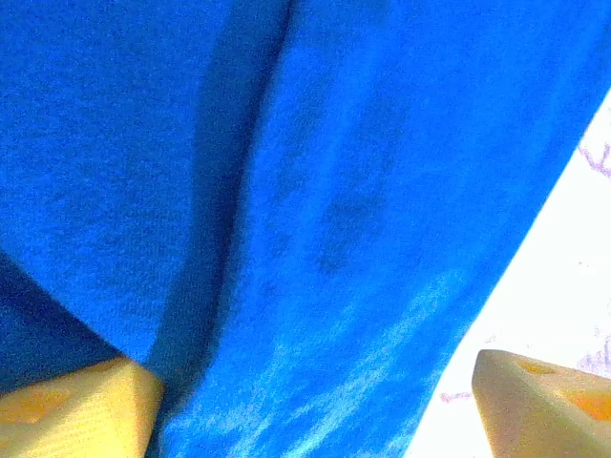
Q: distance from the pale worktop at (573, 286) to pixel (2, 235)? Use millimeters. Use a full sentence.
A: Taking depth into account, the pale worktop at (573, 286) and pixel (2, 235) are 212 mm apart.
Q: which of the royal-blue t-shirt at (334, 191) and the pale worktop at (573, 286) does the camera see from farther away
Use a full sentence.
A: Comparing the royal-blue t-shirt at (334, 191) with the pale worktop at (573, 286), the object at greater depth is the pale worktop.
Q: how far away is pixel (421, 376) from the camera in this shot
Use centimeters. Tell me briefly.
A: Measured from the camera, pixel (421, 376) is 13.8 cm away.
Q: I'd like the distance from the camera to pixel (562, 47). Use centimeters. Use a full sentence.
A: Seen from the camera, pixel (562, 47) lies at a depth of 10.6 cm.
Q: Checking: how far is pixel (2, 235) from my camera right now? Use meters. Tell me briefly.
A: From the lens, pixel (2, 235) is about 0.064 m away.
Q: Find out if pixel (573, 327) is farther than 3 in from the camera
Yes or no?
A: Yes.
